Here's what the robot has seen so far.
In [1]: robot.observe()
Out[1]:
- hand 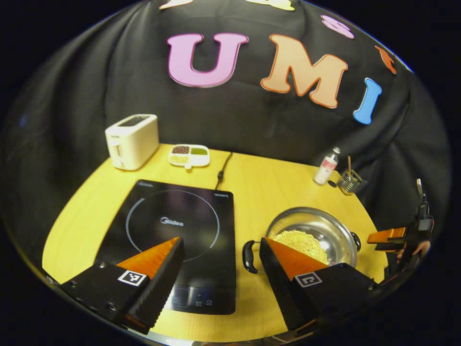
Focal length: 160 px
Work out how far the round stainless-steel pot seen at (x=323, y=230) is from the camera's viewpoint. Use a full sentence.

The depth at the round stainless-steel pot seen at (x=323, y=230) is 31.1cm.

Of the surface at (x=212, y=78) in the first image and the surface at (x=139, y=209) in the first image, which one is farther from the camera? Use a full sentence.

Of the surface at (x=139, y=209) in the first image and the surface at (x=212, y=78) in the first image, the camera is farther from the surface at (x=212, y=78) in the first image.

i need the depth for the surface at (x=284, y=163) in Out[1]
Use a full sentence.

The image puts the surface at (x=284, y=163) in Out[1] at a depth of 64.9cm.

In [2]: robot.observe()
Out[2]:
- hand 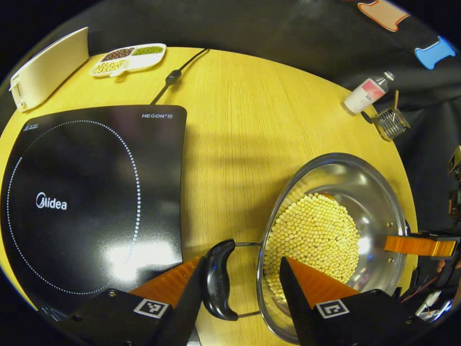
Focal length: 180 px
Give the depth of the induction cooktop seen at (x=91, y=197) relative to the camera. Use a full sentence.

The induction cooktop seen at (x=91, y=197) has a depth from the camera of 11.8cm.

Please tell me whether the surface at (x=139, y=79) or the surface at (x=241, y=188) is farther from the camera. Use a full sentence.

Comparing the surface at (x=139, y=79) with the surface at (x=241, y=188), the object at greater depth is the surface at (x=139, y=79).

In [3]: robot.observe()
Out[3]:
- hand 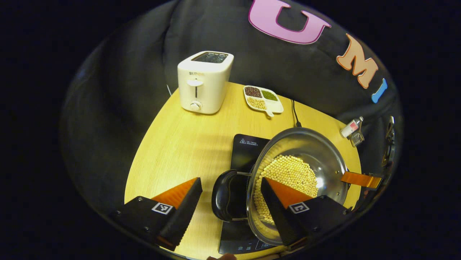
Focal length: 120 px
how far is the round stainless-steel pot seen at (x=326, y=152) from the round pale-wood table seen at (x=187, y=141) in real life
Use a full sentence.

The round stainless-steel pot seen at (x=326, y=152) lies at a distance from the round pale-wood table seen at (x=187, y=141) of about 32.1cm.

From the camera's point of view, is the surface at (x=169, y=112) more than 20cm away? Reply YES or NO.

YES

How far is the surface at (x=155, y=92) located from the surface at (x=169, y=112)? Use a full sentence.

The distance separating the surface at (x=155, y=92) and the surface at (x=169, y=112) is roughly 28.5cm.

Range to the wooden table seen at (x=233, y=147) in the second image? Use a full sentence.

The distance between the lens and the wooden table seen at (x=233, y=147) in the second image is 22.7cm.

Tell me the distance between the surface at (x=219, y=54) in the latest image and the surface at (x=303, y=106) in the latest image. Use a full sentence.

Measured point to point, the surface at (x=219, y=54) in the latest image and the surface at (x=303, y=106) in the latest image are 45.2cm apart.

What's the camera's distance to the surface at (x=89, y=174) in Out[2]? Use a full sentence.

From the lens, the surface at (x=89, y=174) in Out[2] is about 12.4cm away.

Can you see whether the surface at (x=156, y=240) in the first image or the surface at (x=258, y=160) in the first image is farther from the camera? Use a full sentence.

Depth comparison of the surface at (x=156, y=240) in the first image and the surface at (x=258, y=160) in the first image: the farther is the surface at (x=258, y=160) in the first image.

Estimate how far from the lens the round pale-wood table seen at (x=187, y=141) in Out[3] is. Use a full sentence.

The estimated depth of the round pale-wood table seen at (x=187, y=141) in Out[3] from the camera is 25.2cm.

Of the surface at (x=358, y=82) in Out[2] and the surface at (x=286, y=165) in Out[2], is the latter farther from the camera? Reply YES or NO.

NO

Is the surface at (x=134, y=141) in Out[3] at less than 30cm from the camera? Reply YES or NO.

NO

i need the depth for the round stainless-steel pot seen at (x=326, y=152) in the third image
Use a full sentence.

The distance from the camera to the round stainless-steel pot seen at (x=326, y=152) in the third image is 19.3cm.

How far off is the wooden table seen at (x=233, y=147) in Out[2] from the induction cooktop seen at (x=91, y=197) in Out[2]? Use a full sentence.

The induction cooktop seen at (x=91, y=197) in Out[2] and the wooden table seen at (x=233, y=147) in Out[2] are 17.2cm apart.

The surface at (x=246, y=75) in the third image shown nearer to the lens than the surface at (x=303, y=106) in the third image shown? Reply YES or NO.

YES

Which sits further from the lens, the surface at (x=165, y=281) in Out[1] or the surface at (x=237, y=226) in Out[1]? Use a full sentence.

Between the surface at (x=237, y=226) in Out[1] and the surface at (x=165, y=281) in Out[1], the one lying at greater depth is the surface at (x=237, y=226) in Out[1].

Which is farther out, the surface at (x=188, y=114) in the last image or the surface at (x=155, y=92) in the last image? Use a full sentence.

Between the surface at (x=188, y=114) in the last image and the surface at (x=155, y=92) in the last image, the object deeper in the scene is the surface at (x=155, y=92) in the last image.

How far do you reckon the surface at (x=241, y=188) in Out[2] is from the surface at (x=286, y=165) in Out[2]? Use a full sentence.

A straight line from the surface at (x=241, y=188) in Out[2] to the surface at (x=286, y=165) in Out[2] would be 7.6cm long.

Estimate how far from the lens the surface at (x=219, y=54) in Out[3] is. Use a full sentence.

Relative to the camera, the surface at (x=219, y=54) in Out[3] sits at a depth of 29.8cm.

